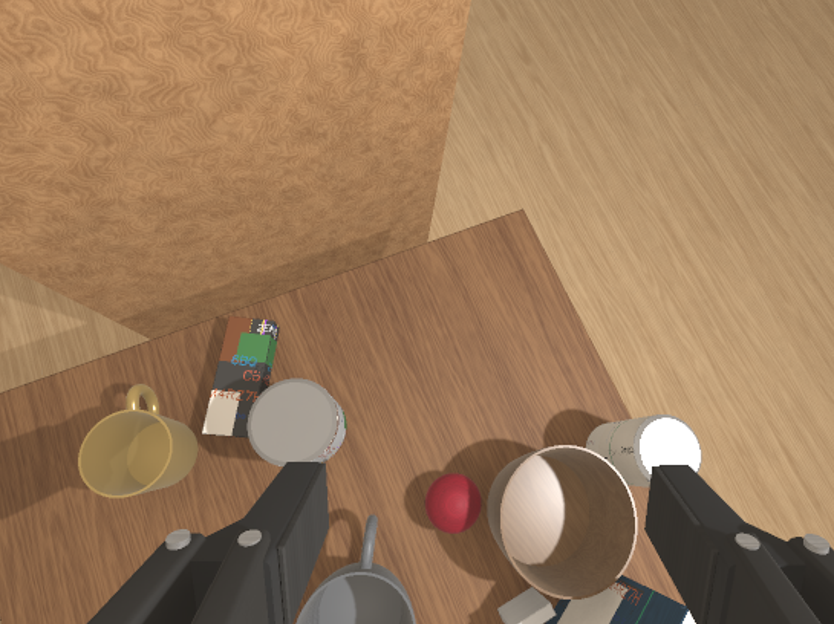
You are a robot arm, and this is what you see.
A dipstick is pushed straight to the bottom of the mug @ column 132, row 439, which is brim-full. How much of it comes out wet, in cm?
7 centimetres
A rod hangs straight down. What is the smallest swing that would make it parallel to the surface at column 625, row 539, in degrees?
3°
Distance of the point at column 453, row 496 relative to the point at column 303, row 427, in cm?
16 centimetres
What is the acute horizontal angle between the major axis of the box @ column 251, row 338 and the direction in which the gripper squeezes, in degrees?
86°
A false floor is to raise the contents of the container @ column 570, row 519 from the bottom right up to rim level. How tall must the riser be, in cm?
9 centimetres
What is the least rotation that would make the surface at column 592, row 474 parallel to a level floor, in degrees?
85°
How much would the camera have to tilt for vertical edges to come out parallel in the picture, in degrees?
73°
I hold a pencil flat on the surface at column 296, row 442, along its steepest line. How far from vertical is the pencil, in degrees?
90°
